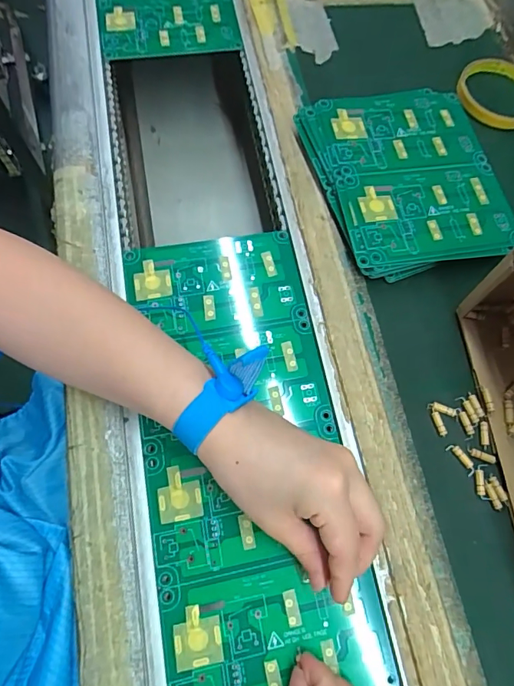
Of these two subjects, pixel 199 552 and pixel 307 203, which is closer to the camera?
pixel 199 552

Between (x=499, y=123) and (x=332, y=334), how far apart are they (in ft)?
0.919

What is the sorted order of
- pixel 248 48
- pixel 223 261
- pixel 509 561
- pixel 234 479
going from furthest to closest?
1. pixel 248 48
2. pixel 223 261
3. pixel 509 561
4. pixel 234 479

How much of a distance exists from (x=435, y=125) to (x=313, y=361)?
246 mm

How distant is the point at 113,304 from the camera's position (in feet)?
0.983

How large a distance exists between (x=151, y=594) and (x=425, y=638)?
17.2 centimetres

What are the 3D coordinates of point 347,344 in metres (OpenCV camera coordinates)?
(0.069, 0.001, 0.337)

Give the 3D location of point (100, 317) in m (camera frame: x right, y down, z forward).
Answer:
(-0.095, -0.015, 0.285)

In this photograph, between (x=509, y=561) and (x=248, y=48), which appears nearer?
(x=509, y=561)

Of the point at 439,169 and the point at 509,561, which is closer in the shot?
the point at 509,561

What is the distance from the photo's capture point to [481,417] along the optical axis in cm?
31.5

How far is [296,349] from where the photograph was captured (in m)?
0.348

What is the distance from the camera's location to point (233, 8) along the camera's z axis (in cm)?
50.3

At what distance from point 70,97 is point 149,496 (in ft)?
1.196

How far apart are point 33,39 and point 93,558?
1.911 m

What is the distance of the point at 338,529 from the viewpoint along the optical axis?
0.228 metres

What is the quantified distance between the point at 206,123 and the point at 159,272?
305 millimetres

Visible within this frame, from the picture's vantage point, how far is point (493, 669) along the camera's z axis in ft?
0.838

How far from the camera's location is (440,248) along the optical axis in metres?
0.352

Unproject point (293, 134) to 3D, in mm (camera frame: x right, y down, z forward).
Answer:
(34, -186, 414)

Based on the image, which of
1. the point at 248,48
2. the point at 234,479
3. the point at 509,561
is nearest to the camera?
the point at 234,479

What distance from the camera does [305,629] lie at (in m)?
0.275

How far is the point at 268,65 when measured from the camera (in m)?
0.458
